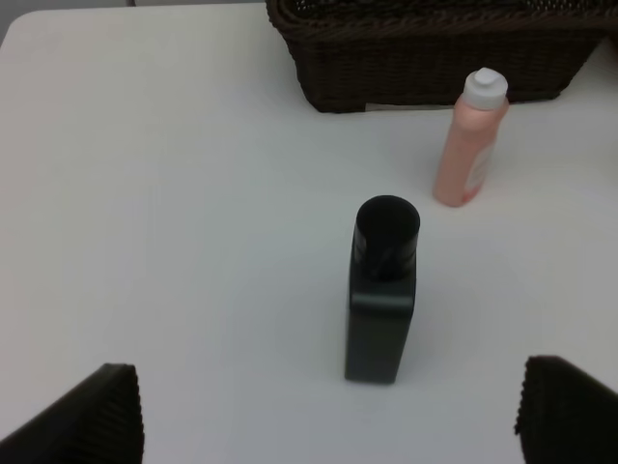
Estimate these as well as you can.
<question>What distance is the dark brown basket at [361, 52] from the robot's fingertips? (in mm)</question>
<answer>390 mm</answer>
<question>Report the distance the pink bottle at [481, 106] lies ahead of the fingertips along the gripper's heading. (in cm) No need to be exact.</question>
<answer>28 cm</answer>
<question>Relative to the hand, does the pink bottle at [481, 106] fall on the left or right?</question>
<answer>Right</answer>
